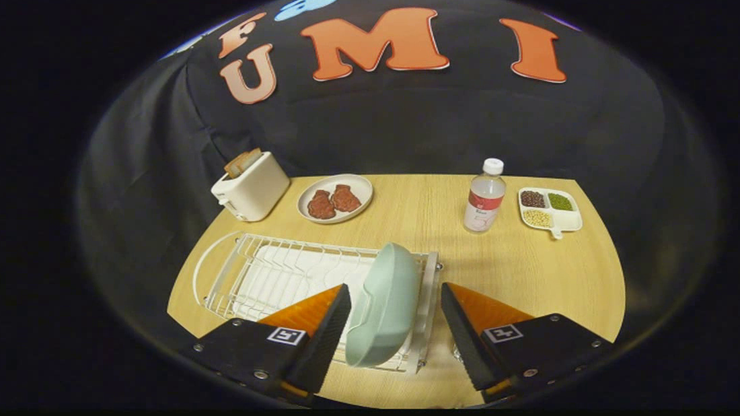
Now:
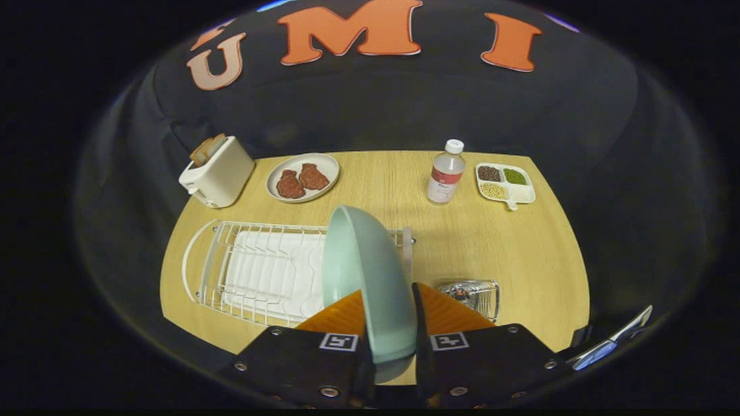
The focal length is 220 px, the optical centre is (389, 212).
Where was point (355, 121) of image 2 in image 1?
[391, 142]
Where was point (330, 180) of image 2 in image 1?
[362, 203]
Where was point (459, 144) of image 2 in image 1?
[498, 163]
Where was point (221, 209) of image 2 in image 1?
[251, 223]
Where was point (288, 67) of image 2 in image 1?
[320, 83]
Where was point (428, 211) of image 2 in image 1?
[463, 239]
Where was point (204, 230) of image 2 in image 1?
[225, 240]
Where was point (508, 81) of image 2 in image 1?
[543, 94]
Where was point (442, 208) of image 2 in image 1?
[480, 236]
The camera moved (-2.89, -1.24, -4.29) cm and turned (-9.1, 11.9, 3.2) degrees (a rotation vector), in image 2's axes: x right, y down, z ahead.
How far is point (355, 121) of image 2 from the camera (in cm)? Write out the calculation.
Same point in image 1: (391, 142)
Lens distortion: too large to triangulate
Estimated depth ≈ 55.1 cm
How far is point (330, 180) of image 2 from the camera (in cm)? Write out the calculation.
Same point in image 1: (362, 203)
Lens distortion: small
With the camera's turn undone = (362, 203) rotated by (9.1, -11.9, -3.2) degrees = (311, 169)
Disparity in x = 311 - 330 = -19 px
Pixels from centre = 311 - 389 = -78 px
Depth = (focal length · move right - pixels from centre · move ahead) / disparity = (220 · (-2.89) - (-78) · (-4.29)) / (-19) = (-635.8 - 334.62) / (-19) = -970.42 / (-19) = 51.1 cm
